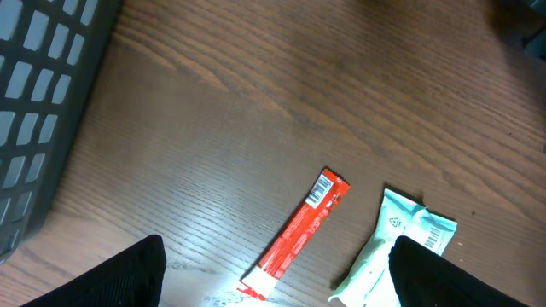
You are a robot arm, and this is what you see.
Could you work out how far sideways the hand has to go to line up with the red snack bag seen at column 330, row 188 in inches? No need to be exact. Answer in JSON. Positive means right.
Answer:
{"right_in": 2}
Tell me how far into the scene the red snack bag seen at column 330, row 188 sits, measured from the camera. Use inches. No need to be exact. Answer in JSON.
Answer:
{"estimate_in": 11}
